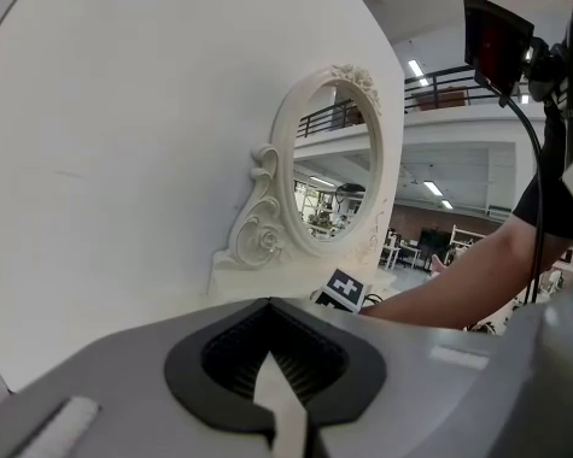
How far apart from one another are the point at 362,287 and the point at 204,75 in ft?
1.812

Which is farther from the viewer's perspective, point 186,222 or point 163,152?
point 186,222

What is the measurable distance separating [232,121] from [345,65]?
452 mm

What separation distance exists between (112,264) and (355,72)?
92.5cm

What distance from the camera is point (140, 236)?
340 millimetres

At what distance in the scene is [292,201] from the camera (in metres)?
0.482

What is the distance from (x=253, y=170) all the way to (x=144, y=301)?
0.441 metres

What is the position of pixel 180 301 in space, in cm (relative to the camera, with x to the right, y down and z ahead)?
(-27.4, 19.9, 42.2)

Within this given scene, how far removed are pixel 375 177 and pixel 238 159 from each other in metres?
0.589

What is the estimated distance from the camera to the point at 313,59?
45.6 centimetres

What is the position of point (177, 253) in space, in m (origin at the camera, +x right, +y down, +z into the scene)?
(-0.261, 0.065, 0.397)

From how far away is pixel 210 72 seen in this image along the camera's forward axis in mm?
321

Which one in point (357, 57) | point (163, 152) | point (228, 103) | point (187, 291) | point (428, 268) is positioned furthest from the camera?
point (428, 268)

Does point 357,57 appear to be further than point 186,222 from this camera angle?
Yes

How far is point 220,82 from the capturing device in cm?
34.1

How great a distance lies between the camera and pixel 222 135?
38.6 cm

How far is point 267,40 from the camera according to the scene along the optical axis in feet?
1.189

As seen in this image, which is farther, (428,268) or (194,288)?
(428,268)

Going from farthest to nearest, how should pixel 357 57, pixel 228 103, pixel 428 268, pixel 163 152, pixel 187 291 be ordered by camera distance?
pixel 428 268, pixel 357 57, pixel 187 291, pixel 228 103, pixel 163 152

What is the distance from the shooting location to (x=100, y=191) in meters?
0.268

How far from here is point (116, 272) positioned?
0.321 metres

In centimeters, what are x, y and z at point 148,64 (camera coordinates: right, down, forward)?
(-29.8, -36.1, 24.0)

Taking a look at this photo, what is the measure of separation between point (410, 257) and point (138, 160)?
660.5 cm
